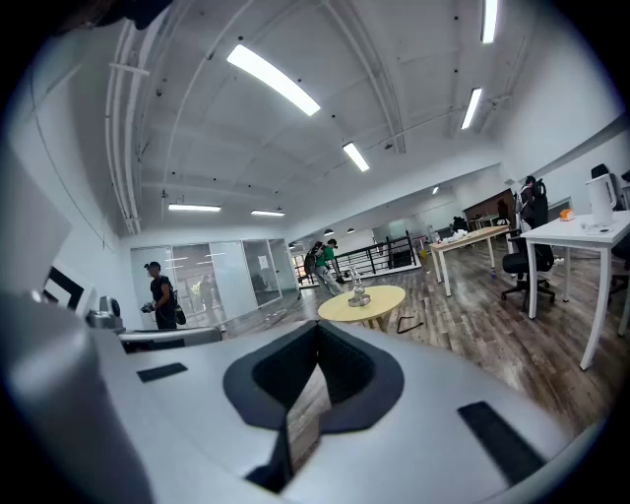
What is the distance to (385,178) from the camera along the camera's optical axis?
4.085 m

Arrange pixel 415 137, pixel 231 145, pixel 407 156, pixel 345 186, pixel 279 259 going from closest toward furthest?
pixel 231 145 < pixel 415 137 < pixel 407 156 < pixel 345 186 < pixel 279 259

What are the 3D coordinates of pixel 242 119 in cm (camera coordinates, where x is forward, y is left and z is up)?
(211.0, 139.1, 242.7)

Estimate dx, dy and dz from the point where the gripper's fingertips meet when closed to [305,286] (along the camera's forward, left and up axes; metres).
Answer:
(6.420, 0.470, -1.707)

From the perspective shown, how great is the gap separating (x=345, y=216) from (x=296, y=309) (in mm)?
3388

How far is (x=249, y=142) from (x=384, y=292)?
3718 millimetres

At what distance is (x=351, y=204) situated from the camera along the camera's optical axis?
15.854ft

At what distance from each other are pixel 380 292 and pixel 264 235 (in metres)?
5.489

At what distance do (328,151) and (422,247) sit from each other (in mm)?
4832

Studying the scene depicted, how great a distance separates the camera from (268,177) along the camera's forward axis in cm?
419.6

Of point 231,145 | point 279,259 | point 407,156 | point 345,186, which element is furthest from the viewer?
point 279,259

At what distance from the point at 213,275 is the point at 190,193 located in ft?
8.072

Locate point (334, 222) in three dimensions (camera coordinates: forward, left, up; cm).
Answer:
(530.6, -65.0, 90.4)

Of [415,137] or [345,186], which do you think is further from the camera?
[345,186]

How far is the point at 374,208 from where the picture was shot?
449.5cm

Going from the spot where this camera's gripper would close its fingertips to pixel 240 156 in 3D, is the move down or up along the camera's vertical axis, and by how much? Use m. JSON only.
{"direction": "up", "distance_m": 2.266}

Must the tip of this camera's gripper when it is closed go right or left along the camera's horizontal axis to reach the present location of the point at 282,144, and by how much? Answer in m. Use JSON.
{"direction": "left", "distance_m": 0.798}

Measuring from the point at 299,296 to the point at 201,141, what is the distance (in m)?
5.092

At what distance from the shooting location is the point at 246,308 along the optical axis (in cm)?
438.0

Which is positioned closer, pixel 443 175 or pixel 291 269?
pixel 443 175

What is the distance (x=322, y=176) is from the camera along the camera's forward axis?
15.169 feet

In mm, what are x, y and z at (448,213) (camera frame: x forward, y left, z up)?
(4790, -5386, 1417)

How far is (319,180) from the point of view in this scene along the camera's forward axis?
4.943 metres

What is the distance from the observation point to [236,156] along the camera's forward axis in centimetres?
297.3

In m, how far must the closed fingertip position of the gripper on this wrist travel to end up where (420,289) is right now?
3.095

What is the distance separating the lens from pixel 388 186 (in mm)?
4079

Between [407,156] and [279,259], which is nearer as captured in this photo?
[407,156]
